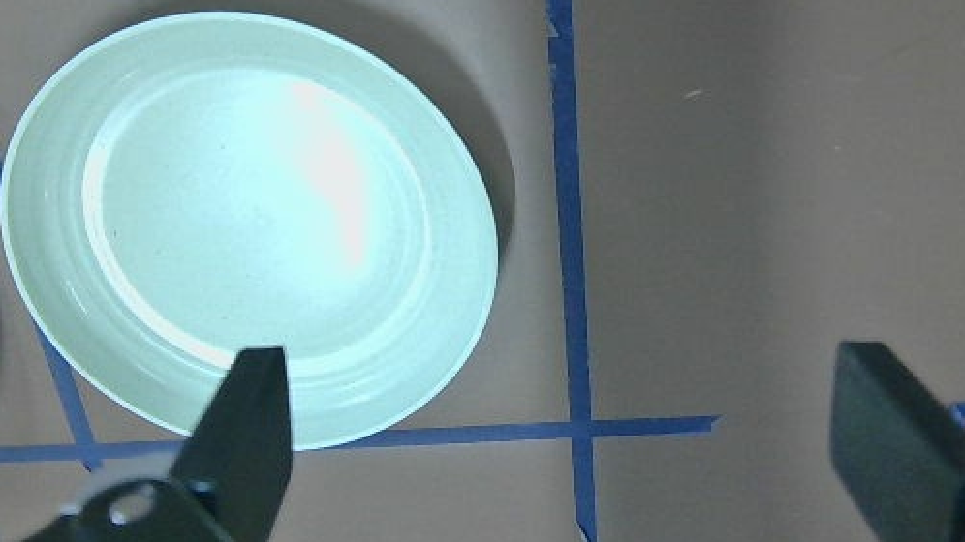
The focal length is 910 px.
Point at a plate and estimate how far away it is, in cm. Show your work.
Pixel: (249, 229)
Opposite edges: (2, 193), (496, 263)
Size in the image = sqrt((496 - 2)^2 + (263 - 193)^2) = 499 px
Physical size ≈ 19.6 cm
Distance = focal length * physical size / size in the image = 910 * 19.6 / 499 = 35.7 cm
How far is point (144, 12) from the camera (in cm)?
34.6
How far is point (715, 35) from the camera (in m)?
0.342
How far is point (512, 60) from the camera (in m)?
0.349
